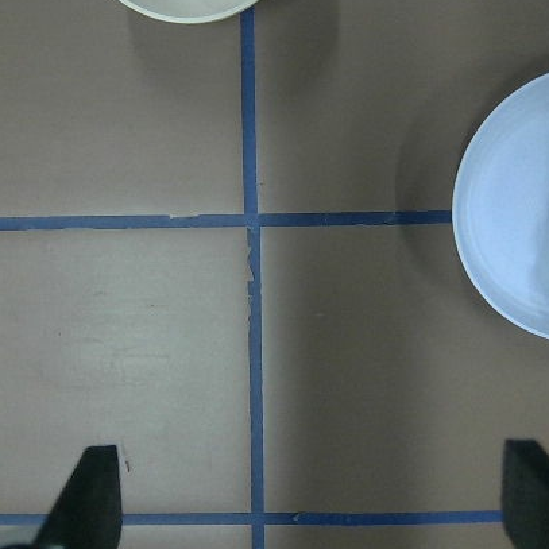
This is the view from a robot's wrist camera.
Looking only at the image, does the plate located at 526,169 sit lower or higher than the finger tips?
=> Higher.
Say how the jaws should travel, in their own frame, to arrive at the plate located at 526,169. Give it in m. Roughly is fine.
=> 0.19 to the right, 0.07 up, 0.31 forward
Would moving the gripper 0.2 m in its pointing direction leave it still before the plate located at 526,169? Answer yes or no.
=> Yes.
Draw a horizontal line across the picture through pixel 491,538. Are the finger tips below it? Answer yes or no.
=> No.
